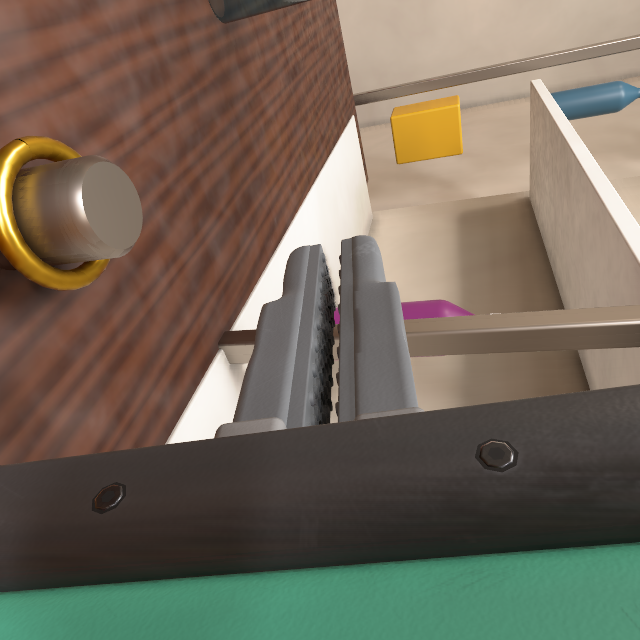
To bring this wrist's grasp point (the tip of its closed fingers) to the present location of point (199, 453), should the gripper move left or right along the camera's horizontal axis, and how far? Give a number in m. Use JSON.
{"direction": "left", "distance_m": 0.022}

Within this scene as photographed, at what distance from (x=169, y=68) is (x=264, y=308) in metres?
0.521

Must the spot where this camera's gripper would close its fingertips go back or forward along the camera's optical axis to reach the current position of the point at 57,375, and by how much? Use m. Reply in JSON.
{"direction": "forward", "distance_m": 0.217}

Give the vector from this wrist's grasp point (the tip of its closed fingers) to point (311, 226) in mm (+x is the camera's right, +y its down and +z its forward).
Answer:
(-22, -170, 821)

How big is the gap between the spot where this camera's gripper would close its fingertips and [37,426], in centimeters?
30.1

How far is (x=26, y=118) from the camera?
1.173 feet

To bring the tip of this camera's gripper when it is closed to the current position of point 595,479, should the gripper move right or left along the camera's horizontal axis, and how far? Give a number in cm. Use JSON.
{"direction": "right", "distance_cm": 2.4}

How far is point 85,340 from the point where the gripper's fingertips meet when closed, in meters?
0.316

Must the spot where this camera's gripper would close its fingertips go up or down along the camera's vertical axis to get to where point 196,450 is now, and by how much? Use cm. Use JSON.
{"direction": "down", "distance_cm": 3.4}

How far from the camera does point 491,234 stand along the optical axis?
1.336 m

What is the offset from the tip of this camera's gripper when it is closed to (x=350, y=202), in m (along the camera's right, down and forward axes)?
(0.076, -0.299, 1.160)

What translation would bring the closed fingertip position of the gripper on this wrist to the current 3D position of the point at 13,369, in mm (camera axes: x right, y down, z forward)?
(-215, 50, 183)

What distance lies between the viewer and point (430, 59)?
2.665 m

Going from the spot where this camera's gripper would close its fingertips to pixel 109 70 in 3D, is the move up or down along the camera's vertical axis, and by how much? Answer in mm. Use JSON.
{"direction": "up", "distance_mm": 211}

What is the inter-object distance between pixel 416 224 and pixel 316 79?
0.557 meters

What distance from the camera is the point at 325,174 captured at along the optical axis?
3.591ft

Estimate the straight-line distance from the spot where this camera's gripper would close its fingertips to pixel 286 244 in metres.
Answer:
0.694

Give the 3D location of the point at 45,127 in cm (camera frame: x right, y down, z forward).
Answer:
(-20.9, -14.7, 37.3)

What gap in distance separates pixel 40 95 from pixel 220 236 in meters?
0.275

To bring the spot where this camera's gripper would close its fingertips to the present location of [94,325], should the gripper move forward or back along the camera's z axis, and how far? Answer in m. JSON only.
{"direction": "forward", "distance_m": 0.256}
